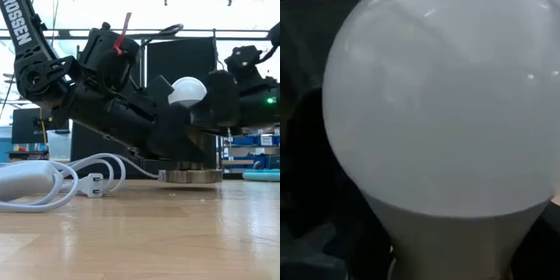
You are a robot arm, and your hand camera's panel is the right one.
How far is the spot at pixel (x=485, y=79) from me, looking through this camera? 5.8 cm.
So how far away from us is the white lightbulb seen at (x=458, y=99) in this picture? 5.8 cm.
I'd like the distance from the camera to the spot at pixel (x=510, y=167). 6.1 cm.
Check: the spot at pixel (x=389, y=83) nearer than 2.6 cm to camera? Return a boolean. False
How far does the spot at pixel (x=374, y=183) lie from the point of view of this shot? 6.5 cm.
